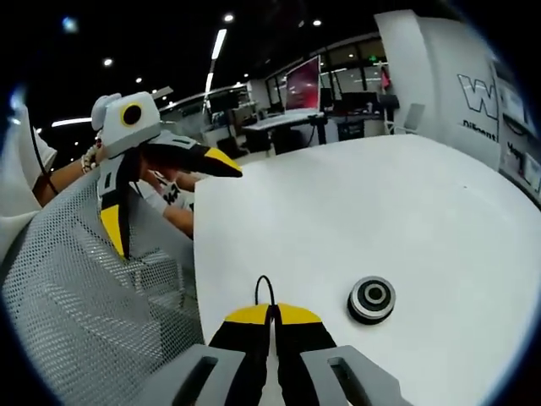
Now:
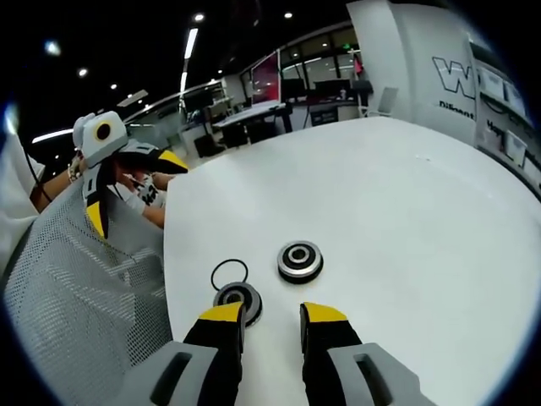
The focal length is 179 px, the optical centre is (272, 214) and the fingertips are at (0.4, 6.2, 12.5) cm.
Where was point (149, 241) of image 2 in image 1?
[175, 251]
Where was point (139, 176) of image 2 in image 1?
[171, 175]
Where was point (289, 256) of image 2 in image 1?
[365, 295]
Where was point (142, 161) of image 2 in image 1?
[179, 158]
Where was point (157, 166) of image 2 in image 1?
[201, 165]
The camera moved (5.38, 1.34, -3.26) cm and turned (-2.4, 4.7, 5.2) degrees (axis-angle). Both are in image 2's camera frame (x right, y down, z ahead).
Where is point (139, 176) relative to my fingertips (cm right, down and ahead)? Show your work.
Same point in image 1: (171, 175)
Lens distortion: too large to triangulate
Depth by eye ≈ 22.4 cm
Right of the camera ≈ -21.2 cm
Down from the camera ≈ -6.1 cm
Offset = (right, down, depth) - fingertips = (-21.2, -6.1, 22.4) - (0.4, 6.2, 12.5) = (-21.6, -12.3, 9.9) cm
Is that point where the fingertips would close? no
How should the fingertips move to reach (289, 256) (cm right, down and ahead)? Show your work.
Same point in image 1: (365, 295)
Lens distortion: too large to triangulate
Depth by eye ≈ 16.3 cm
Right of the camera = (x - centre x) · depth / focal length = (289 - 272) · 16.3 / 179 = 1.5 cm
Down from the camera = (y - centre y) · depth / focal length = (256 - 214) · 16.3 / 179 = 3.8 cm
Offset = (right, down, depth) - fingertips = (1.5, 3.8, 16.3) - (0.4, 6.2, 12.5) = (1.1, -2.4, 3.8) cm
Is that point where the fingertips would close? no
